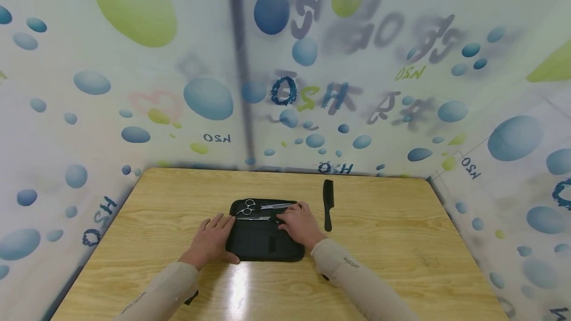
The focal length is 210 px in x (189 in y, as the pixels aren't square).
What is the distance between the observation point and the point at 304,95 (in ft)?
1.692

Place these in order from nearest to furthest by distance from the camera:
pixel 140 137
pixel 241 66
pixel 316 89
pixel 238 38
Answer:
pixel 238 38
pixel 241 66
pixel 316 89
pixel 140 137

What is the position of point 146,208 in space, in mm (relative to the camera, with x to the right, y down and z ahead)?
(-410, 155, 607)

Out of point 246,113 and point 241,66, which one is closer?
point 241,66

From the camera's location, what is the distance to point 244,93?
50.4 centimetres

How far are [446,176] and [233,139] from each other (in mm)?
713

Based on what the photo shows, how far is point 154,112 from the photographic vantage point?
55.0 cm

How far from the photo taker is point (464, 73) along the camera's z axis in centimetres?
47.1

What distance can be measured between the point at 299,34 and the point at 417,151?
0.489 m

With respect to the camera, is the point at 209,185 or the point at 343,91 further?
the point at 209,185

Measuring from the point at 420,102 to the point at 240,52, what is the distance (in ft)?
1.528

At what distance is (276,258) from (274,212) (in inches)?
5.38

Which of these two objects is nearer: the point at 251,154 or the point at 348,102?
the point at 348,102

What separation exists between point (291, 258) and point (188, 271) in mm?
254

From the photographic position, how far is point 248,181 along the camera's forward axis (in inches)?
27.78

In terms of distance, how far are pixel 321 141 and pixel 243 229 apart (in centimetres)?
36.4

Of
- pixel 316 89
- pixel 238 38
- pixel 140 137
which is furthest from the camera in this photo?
pixel 140 137

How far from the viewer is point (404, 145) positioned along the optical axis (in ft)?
2.203

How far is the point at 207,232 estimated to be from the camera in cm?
50.4

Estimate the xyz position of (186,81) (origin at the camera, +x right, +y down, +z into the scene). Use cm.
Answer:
(-23.7, -19.8, 48.2)

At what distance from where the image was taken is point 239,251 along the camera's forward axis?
54.3 centimetres

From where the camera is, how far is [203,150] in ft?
2.194

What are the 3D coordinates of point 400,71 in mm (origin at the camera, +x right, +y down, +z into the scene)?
(253, -227, 486)
